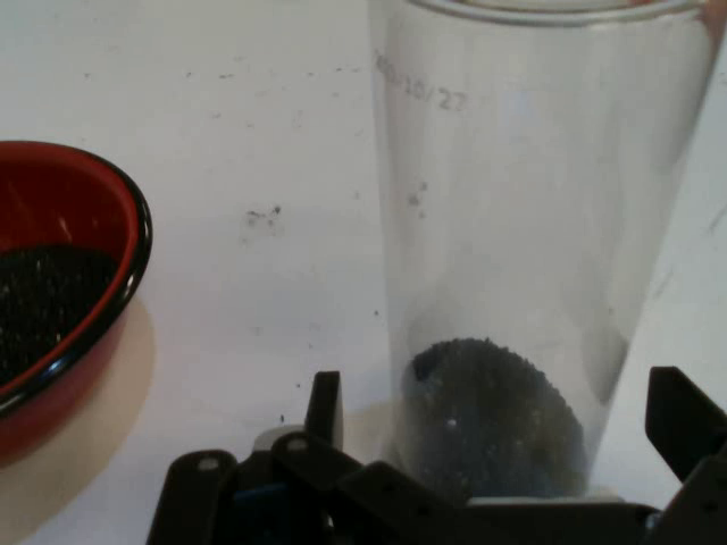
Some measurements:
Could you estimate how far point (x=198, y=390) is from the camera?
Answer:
approx. 26.5 centimetres
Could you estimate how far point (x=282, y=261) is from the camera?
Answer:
approx. 31.6 centimetres
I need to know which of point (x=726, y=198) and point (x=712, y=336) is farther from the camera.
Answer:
point (x=726, y=198)
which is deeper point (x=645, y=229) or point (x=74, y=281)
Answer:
point (x=645, y=229)
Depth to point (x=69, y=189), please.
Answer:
approx. 28.4 centimetres
